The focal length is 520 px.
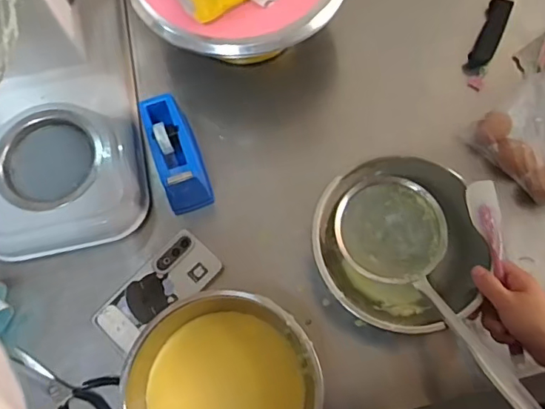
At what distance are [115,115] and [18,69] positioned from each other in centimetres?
14.3

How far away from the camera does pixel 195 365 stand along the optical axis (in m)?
0.603

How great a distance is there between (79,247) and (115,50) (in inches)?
11.04

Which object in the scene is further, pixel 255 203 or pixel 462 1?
pixel 462 1

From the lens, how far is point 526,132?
0.675m

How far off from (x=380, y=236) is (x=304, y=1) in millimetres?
315

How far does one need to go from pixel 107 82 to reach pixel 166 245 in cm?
23.7

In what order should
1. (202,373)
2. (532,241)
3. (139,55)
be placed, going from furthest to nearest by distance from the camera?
(139,55) → (532,241) → (202,373)

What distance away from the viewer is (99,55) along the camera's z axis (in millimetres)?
707

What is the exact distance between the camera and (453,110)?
0.783 m

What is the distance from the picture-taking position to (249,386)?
62.4 cm

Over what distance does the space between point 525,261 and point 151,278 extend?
1.574 feet

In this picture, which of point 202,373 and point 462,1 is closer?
point 202,373

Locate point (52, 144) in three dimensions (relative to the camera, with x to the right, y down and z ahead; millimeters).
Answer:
(-286, -79, 676)

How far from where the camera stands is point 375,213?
67.9cm

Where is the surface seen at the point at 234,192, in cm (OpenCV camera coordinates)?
(-5.1, -1.7, 69.5)

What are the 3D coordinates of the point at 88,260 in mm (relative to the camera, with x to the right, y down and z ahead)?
(-240, 73, 683)

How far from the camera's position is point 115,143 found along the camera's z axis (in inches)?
26.61

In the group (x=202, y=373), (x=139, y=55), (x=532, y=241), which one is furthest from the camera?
(x=139, y=55)

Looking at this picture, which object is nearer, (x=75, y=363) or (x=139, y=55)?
(x=75, y=363)

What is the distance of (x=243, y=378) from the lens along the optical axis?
62.1 centimetres

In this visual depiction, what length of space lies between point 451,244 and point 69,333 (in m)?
0.491

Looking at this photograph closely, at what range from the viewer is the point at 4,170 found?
668mm
